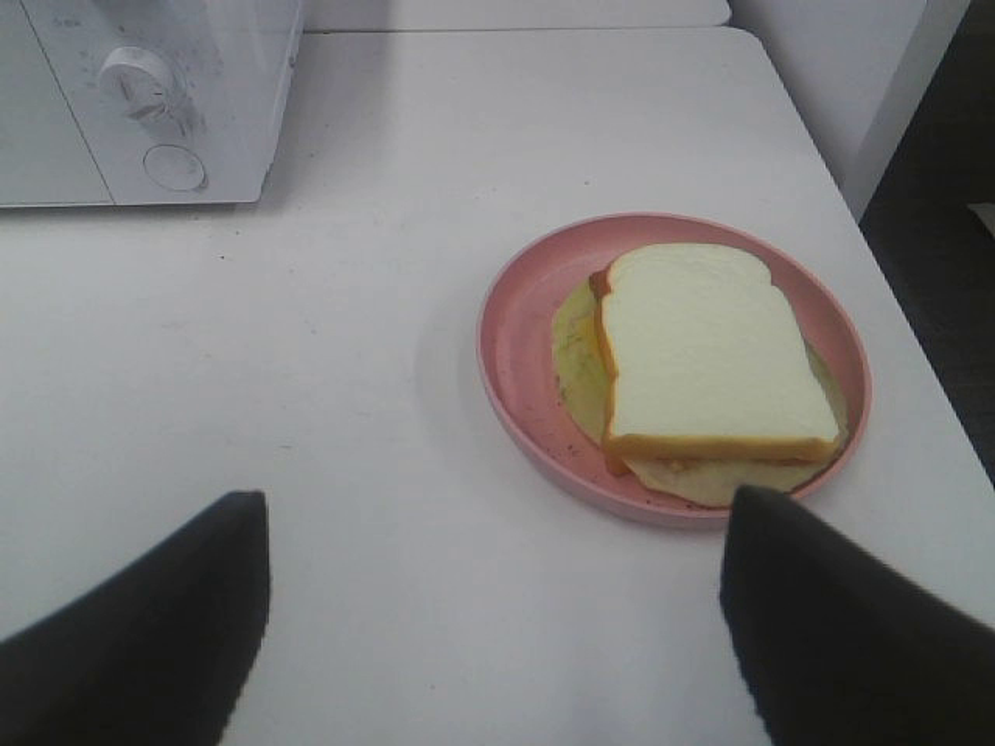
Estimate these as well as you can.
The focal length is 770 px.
To bring the tool in line with the sandwich at (706, 355), nudge it right.
Ignoring sideways offset, the sandwich at (706, 355) is ahead of the fingertips along the tool axis by 25.1 cm.
